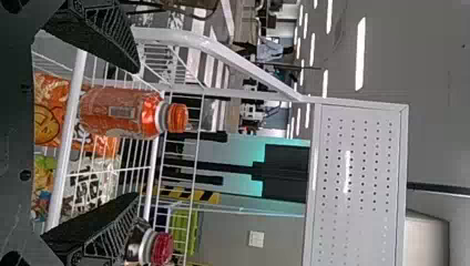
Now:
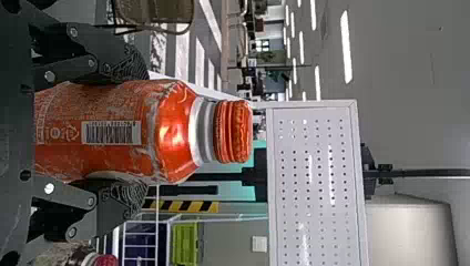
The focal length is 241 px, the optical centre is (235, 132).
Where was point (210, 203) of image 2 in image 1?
[211, 193]
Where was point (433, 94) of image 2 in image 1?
[446, 111]
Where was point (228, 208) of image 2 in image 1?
[229, 201]
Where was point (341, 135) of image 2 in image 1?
[390, 139]
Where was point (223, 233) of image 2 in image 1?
[221, 224]
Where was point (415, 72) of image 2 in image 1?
[429, 87]
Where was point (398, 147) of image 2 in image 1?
hidden
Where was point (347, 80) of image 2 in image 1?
[357, 88]
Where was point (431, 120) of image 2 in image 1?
[440, 136]
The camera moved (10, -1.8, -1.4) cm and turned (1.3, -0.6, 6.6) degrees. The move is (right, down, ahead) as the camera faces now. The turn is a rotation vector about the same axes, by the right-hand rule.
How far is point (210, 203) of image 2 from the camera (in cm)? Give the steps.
Match in image 1: (211, 193)
Lens distortion: small
Without the rotation = (211, 193) rotated by (-1.3, 0.6, -6.6) degrees = (221, 201)
Shift in x = 221 - 210 = 11 px
Pixels from centre = 221 - 235 = -14 px
Depth = (focal length * move right - pixels from centre * move ahead) / shift = (241 * 10 - (-14) * (-1.4)) / 11 = (2410 - 19.6) / 11 = 2390.4 / 11 = 217.3 cm
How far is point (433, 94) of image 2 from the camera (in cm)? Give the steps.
Match in image 1: (446, 111)
Lens distortion: small
Without the rotation = (446, 111) rotated by (-1.3, 0.6, -6.6) degrees = (446, 92)
Shift in x = 446 - 433 = 13 px
Pixels from centre = 446 - 235 = 211 px
Depth = (focal length * move right - pixels from centre * move ahead) / shift = (241 * 10 - 211 * (-1.4)) / 13 = (2410 - (-295.4)) / 13 = 2705.4 / 13 = 208.1 cm
